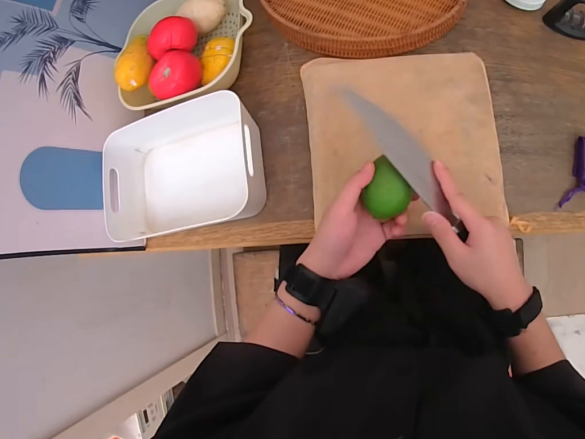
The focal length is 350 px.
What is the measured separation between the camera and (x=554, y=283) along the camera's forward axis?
1053mm

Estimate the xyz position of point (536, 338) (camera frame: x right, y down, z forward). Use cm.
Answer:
(25.3, 12.1, 28.8)

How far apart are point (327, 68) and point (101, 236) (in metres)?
0.413

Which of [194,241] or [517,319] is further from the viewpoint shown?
[194,241]

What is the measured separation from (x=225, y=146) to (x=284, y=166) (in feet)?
0.382

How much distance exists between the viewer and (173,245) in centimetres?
56.5

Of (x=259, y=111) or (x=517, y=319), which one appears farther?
(x=259, y=111)

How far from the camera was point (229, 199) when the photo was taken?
22.06 inches

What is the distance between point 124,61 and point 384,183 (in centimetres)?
43.4

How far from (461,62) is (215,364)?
1.706 feet

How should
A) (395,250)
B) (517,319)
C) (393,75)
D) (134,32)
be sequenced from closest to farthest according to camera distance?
1. (517,319)
2. (393,75)
3. (134,32)
4. (395,250)

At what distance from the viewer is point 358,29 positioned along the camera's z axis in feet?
1.621

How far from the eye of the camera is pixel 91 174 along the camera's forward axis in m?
0.476

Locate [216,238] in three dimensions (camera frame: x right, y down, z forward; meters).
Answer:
(-0.120, 0.027, 0.544)

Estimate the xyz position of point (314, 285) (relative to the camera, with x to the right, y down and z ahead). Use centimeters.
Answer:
(2.3, 6.9, 36.5)

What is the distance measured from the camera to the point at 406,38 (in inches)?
17.37

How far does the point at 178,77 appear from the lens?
46.1cm

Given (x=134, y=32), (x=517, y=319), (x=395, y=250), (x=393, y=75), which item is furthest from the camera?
(x=395, y=250)

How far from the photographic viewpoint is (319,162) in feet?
1.581

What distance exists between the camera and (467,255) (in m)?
0.322

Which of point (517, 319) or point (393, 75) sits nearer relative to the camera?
point (517, 319)

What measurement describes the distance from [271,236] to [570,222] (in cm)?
45.7

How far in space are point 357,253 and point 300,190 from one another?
0.157 m
